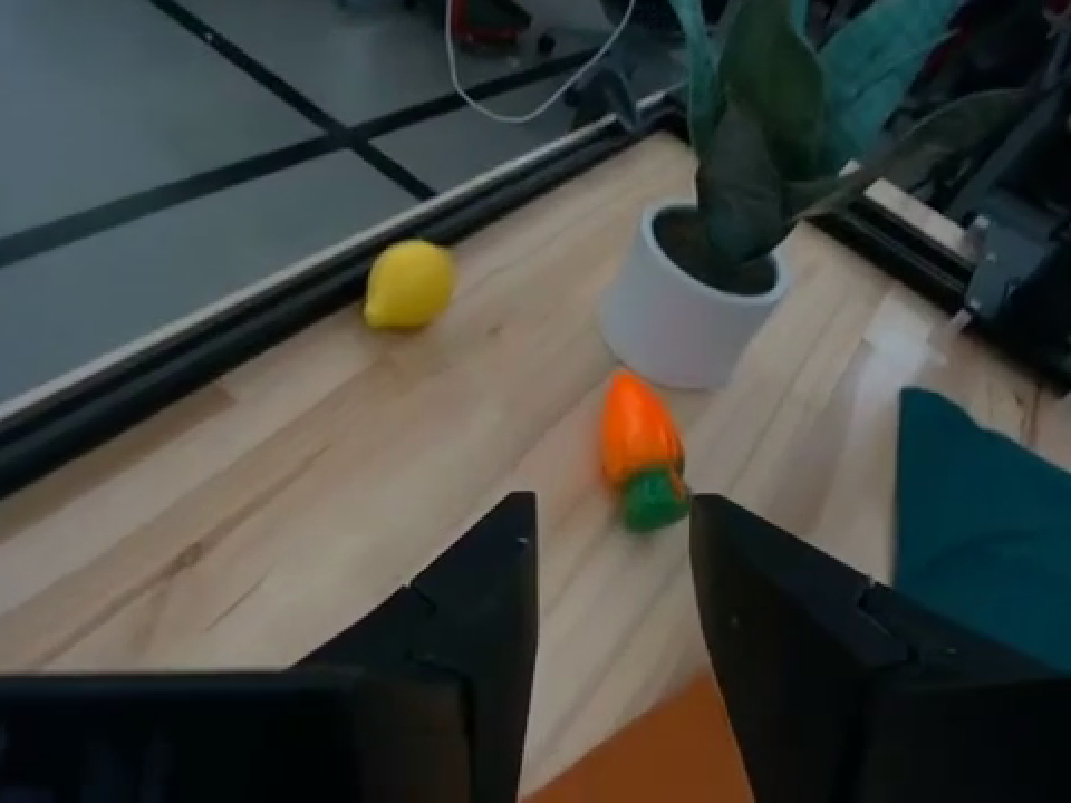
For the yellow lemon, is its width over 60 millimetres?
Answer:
Nope
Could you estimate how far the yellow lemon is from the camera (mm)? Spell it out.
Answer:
Three hundred eighty-three millimetres
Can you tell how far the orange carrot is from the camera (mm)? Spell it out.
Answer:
Three hundred sixty-two millimetres
